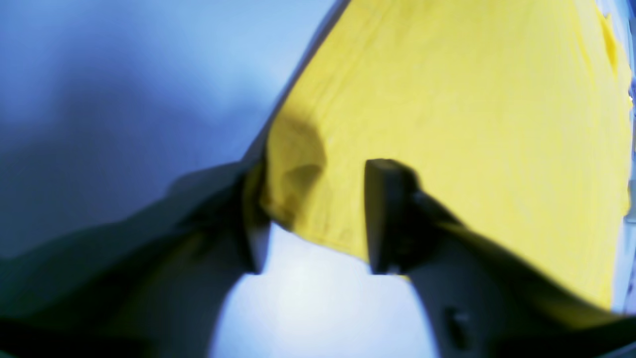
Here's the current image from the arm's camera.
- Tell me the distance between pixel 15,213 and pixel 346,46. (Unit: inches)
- roughly 5.2 in
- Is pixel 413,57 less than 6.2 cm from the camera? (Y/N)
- N
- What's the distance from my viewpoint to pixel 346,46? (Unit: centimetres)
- roughly 12.6 cm
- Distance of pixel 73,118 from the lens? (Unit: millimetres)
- roughly 80 mm
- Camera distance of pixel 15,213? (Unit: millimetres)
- roughly 75 mm
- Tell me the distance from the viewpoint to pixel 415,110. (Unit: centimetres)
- roughly 15.4 cm
